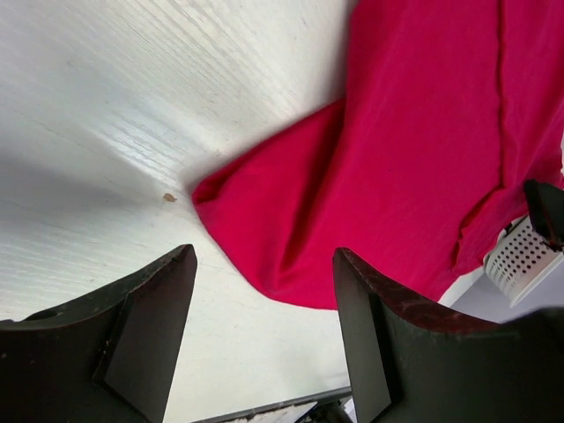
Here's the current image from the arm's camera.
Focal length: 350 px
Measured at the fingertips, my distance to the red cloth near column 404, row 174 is 16.6 cm.
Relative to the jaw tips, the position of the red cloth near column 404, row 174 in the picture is higher.
